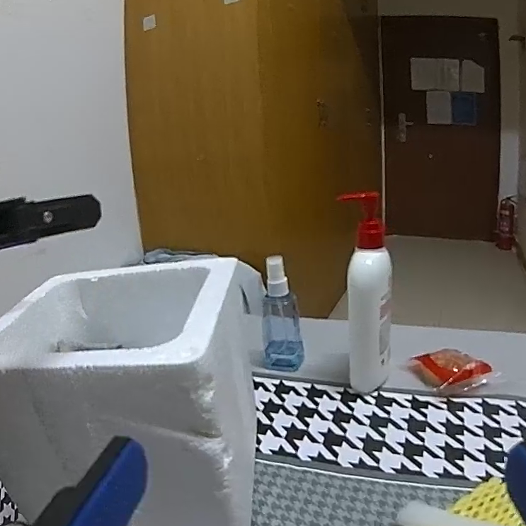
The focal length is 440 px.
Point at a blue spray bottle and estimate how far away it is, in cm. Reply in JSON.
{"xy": [282, 323], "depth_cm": 48.2}
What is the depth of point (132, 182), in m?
1.59
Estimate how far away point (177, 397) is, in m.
0.21
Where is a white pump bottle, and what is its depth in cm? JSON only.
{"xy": [371, 309], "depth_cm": 41.0}
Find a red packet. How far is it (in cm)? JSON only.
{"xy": [452, 369], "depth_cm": 43.8}
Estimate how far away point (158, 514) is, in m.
0.24
